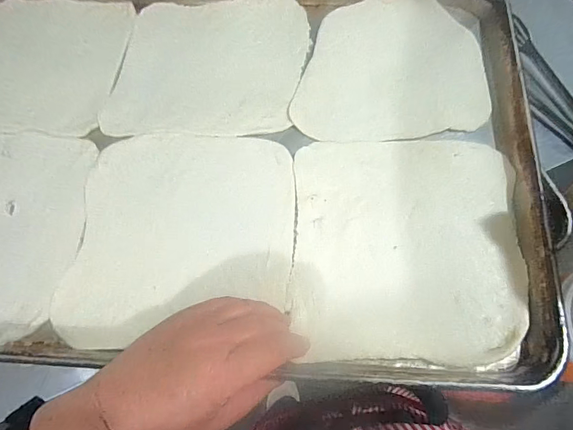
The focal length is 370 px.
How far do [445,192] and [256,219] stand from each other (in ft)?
0.552

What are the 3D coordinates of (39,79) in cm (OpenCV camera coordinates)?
(-26.2, -14.3, 41.2)

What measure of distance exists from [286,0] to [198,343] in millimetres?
375

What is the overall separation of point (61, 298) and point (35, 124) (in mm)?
188

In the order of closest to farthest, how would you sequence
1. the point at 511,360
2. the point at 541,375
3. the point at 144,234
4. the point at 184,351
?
the point at 184,351 < the point at 541,375 < the point at 511,360 < the point at 144,234

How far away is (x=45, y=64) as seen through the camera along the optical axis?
1.374 feet

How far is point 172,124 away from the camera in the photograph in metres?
0.375

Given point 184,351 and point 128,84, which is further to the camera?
point 128,84

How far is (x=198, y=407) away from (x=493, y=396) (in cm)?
107.8

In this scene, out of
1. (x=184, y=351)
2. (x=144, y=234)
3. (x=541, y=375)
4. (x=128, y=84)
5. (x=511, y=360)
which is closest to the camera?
(x=184, y=351)

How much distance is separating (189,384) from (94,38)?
0.398 metres

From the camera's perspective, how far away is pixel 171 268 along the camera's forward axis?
315mm

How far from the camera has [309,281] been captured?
12.01 inches

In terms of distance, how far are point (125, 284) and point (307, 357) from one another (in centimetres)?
16.4

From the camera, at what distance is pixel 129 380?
225 mm

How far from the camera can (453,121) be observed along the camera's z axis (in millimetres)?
348

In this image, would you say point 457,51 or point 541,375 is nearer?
point 541,375

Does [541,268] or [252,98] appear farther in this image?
[252,98]

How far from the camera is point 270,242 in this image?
0.316m

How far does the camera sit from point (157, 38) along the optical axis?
16.73 inches

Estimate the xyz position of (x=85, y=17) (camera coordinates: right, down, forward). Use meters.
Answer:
(-0.227, -0.223, 0.440)

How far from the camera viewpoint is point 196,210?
0.334 m

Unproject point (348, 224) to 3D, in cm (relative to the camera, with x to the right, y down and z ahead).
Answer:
(5.5, 0.9, 32.1)
